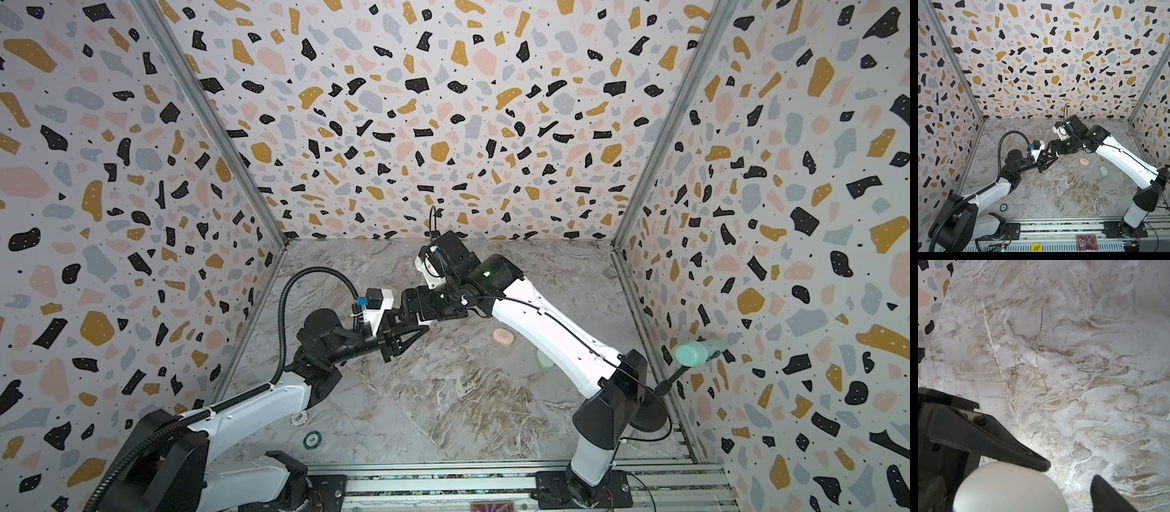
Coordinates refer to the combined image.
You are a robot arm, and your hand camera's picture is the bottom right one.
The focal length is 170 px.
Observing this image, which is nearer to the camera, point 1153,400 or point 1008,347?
point 1153,400

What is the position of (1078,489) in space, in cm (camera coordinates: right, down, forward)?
(6.3, 18.6, 33.0)

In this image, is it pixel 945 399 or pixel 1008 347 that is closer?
pixel 945 399

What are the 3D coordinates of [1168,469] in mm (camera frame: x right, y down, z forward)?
(192, 123, 293)

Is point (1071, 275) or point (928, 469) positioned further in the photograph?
point (1071, 275)

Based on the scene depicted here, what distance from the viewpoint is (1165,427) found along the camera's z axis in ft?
0.981

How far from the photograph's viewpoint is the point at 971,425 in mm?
100

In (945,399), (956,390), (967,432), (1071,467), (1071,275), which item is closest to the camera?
(967,432)

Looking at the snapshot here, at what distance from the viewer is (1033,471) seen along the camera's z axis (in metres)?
0.096

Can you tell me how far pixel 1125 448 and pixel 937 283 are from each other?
2.219 feet

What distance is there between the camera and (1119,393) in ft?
1.053

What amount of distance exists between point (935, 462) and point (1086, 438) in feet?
0.913

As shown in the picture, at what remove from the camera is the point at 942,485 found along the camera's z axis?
84 millimetres

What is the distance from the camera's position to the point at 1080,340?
0.348 metres

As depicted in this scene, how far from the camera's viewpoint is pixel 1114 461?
1.036 ft

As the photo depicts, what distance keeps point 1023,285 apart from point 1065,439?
340 millimetres

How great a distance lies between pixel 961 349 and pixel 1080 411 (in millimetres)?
353

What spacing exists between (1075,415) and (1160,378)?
5.76 inches

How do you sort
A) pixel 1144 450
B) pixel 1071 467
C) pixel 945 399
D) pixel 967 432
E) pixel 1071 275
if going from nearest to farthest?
pixel 967 432 → pixel 945 399 → pixel 1144 450 → pixel 1071 467 → pixel 1071 275

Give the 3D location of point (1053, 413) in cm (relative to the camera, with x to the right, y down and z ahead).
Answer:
(1.8, 5.4, 35.4)

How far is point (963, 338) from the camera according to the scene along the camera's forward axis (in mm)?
448

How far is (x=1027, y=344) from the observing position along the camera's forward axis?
384 millimetres

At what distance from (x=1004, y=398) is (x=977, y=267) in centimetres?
35.3
